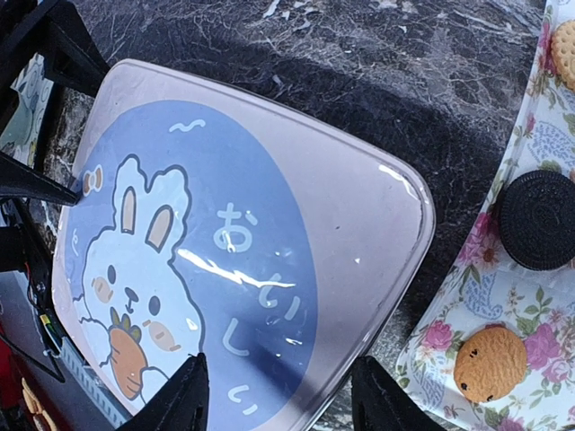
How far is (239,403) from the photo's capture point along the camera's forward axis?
0.109 meters

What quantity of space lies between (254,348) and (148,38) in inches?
10.31

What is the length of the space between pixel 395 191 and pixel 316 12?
140 mm

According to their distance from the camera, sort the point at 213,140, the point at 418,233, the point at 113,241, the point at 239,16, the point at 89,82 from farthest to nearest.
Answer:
the point at 239,16
the point at 89,82
the point at 113,241
the point at 213,140
the point at 418,233

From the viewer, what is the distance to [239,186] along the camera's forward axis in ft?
0.354

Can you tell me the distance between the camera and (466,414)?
118 millimetres

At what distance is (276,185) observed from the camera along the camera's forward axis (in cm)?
10.3

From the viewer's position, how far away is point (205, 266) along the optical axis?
0.113 meters

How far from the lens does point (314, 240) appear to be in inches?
3.86

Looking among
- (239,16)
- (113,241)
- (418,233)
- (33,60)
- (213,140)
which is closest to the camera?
(418,233)

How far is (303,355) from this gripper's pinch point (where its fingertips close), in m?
0.010

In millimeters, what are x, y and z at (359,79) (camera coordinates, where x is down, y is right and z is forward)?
(-75, 44, 153)

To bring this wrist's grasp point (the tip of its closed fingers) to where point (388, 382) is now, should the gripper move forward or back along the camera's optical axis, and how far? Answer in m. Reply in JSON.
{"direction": "back", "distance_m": 0.023}

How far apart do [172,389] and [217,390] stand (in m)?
0.052

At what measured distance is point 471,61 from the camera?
0.126m

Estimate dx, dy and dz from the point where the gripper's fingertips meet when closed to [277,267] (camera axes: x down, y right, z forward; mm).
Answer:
(-35, -1, 9)

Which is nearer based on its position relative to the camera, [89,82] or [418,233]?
[418,233]

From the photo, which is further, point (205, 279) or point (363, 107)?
point (363, 107)

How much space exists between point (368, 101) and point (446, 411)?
6.68 inches

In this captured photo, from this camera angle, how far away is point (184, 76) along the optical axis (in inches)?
4.75

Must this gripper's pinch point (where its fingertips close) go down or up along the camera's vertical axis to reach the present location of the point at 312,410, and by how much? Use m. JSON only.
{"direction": "down", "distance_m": 0.020}

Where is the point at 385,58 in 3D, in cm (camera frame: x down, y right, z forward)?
(-8.6, 5.8, 14.6)

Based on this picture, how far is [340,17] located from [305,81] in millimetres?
47

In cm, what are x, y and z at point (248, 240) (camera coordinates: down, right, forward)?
(0.8, -1.1, 10.6)

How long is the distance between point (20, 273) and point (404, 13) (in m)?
0.567

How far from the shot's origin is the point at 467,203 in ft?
0.432

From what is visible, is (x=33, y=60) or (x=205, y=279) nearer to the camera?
(x=205, y=279)
